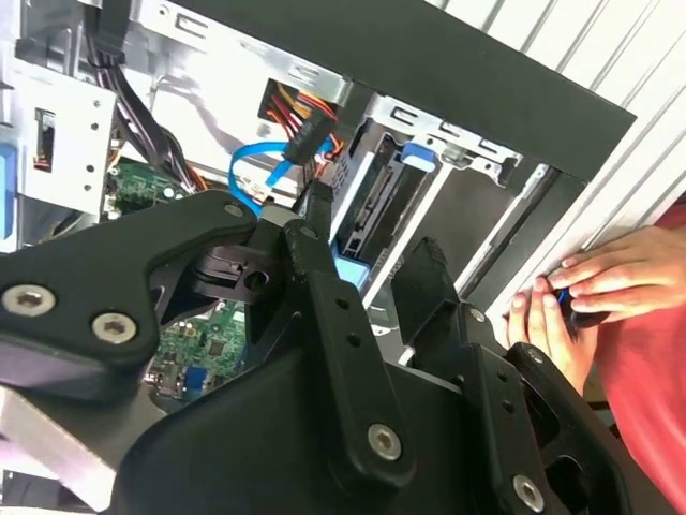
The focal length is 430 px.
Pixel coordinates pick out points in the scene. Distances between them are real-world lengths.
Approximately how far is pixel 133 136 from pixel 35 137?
69 millimetres

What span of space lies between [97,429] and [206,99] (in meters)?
0.317

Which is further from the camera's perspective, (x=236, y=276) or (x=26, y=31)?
(x=26, y=31)

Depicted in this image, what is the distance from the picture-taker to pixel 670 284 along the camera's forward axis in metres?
0.421

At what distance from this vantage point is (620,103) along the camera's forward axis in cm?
38.1

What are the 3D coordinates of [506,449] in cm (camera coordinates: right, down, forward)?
(3.0, 3.5, 7.5)

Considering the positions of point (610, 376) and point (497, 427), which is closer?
point (497, 427)

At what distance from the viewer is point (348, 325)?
3.36 inches

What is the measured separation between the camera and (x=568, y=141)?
19.9 centimetres

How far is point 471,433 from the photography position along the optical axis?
3.23 inches

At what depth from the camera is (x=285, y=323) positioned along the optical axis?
0.327ft

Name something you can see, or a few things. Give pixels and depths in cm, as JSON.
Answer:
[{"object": "disk", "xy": [369, 221], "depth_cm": 23.6}]

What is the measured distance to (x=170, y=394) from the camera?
466 mm

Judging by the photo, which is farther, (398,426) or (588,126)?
(588,126)

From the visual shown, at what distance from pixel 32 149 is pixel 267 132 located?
0.648ft

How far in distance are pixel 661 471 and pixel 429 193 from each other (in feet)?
2.017

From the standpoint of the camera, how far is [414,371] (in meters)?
0.094

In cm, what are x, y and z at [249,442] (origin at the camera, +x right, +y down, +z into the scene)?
(-1.4, 2.8, 6.3)
